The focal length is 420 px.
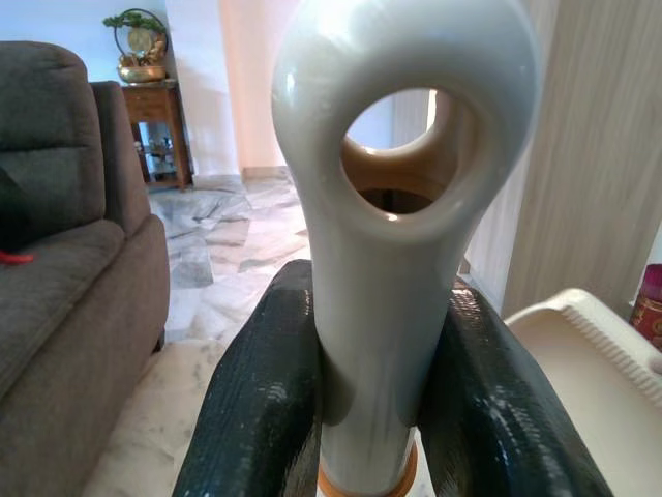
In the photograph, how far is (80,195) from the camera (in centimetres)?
91.0

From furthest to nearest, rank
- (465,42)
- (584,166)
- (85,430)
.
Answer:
(584,166), (85,430), (465,42)

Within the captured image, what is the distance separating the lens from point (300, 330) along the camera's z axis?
0.07 meters

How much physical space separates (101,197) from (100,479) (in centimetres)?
62.8

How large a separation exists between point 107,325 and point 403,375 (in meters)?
0.96

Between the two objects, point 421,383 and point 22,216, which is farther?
point 22,216

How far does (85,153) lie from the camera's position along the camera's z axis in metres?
0.91

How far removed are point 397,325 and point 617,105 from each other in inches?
49.64

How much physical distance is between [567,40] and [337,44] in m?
1.15

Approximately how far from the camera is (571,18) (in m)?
0.95

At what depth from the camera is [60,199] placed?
0.89 metres

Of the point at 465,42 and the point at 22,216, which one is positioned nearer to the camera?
the point at 465,42

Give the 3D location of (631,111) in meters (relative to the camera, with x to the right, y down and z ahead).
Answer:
(0.744, -0.341, 1.059)

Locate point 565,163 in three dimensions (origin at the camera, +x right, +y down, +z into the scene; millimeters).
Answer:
(603, -220, 1106)

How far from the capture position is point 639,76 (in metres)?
1.02

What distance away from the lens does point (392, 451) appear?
3.31 inches

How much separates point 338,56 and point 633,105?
1.28 metres

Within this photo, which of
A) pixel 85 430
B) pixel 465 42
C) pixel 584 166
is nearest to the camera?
pixel 465 42

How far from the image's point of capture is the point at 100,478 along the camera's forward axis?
927mm

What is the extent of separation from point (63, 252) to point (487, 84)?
0.97 m

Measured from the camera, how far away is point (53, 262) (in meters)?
0.82

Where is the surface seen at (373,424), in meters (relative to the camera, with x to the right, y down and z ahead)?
(0.007, 0.031, 0.074)

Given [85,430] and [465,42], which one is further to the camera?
[85,430]
